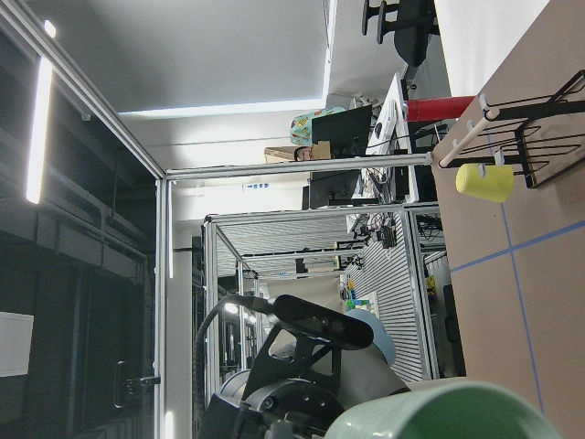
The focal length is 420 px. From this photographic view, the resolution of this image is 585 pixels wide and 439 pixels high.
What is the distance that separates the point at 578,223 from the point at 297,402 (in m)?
0.660

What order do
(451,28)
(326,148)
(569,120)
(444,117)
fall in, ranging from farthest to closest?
(326,148) → (451,28) → (444,117) → (569,120)

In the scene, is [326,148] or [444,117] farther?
[326,148]

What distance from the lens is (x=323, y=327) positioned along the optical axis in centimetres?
33.2

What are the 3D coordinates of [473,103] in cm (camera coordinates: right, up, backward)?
(46.8, 29.7, -109.4)

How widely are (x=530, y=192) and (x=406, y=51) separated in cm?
230.5

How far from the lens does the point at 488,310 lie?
1.092 meters

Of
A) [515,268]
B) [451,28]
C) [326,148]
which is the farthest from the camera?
[326,148]

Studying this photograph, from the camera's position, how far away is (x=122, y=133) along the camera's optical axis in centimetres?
106.3

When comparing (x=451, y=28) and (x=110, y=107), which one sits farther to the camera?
(x=451, y=28)

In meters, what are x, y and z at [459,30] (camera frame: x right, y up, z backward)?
(0.541, 0.608, -1.367)

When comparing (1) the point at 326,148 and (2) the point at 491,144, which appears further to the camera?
(1) the point at 326,148

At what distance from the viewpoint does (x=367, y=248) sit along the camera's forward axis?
9.623 feet

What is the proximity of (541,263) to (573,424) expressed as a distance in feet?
0.986

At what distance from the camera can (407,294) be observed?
1.989 m

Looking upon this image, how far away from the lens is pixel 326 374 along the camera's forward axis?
36.2cm

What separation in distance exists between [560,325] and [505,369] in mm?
284

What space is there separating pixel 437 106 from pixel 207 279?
126.1 cm

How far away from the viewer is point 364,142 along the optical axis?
228.0cm

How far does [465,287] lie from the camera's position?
4.029 feet

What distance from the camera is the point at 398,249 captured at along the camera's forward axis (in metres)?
2.099

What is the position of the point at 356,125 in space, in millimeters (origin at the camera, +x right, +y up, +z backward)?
(325, 474, -2168)

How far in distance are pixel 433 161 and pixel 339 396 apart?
46.71 inches
